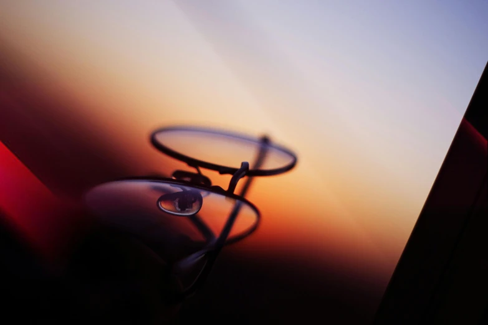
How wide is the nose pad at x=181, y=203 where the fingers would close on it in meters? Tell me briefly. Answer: Roughly 0.007 meters.
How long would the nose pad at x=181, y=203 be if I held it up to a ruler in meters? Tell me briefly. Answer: I'd put the nose pad at x=181, y=203 at 0.012 meters.
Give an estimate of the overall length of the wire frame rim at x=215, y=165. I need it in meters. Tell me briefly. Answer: I'd put the wire frame rim at x=215, y=165 at 0.048 meters.
